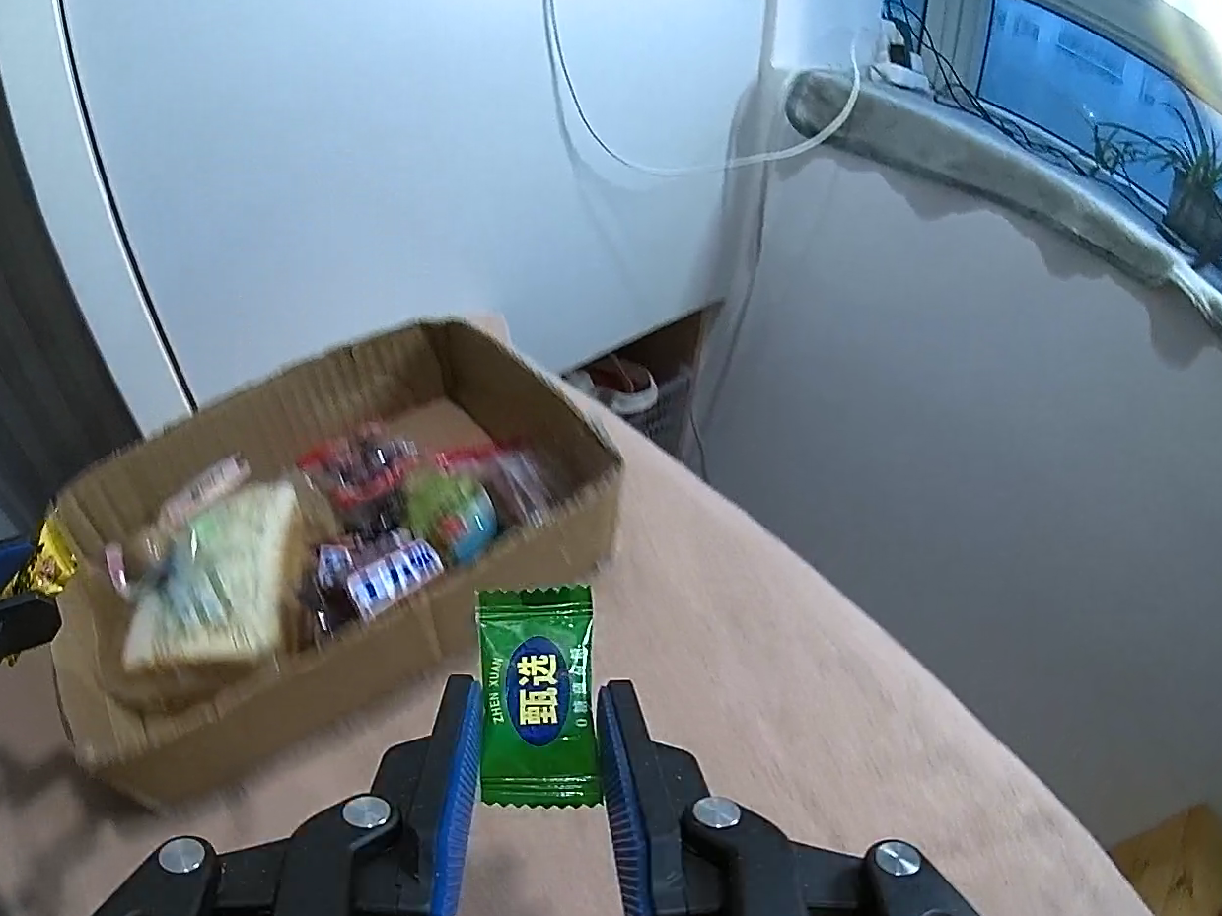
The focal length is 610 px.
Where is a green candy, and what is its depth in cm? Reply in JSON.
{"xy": [539, 749], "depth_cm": 11.7}
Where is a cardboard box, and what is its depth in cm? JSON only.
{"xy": [441, 385], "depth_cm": 36.6}
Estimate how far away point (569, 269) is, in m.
0.521
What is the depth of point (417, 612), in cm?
21.9
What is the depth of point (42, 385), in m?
0.368
